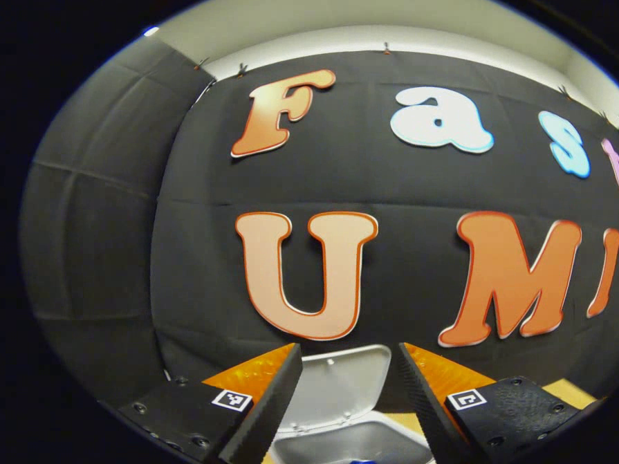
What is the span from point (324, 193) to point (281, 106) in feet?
1.173

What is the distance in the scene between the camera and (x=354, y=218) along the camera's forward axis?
394 millimetres

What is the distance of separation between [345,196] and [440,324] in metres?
0.360

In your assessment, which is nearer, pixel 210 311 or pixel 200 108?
pixel 210 311

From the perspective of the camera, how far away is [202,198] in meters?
0.581

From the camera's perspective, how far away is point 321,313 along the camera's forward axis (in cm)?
43.8

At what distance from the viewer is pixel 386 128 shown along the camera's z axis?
0.424 meters

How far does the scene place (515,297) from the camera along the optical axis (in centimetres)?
27.4

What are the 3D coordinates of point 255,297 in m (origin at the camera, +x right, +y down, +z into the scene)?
(-0.141, 0.184, 0.520)

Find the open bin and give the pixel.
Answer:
(328, 445)

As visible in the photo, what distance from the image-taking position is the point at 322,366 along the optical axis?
0.215 metres

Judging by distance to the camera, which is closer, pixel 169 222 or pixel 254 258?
pixel 254 258

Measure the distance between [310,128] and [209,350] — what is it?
0.770 meters

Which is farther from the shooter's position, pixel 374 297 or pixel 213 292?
pixel 213 292

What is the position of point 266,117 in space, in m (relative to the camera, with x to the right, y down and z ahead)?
(-0.140, -0.375, 0.554)

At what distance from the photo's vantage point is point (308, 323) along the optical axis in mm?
453

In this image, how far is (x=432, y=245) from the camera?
356 mm

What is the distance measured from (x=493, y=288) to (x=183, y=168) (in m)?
0.883
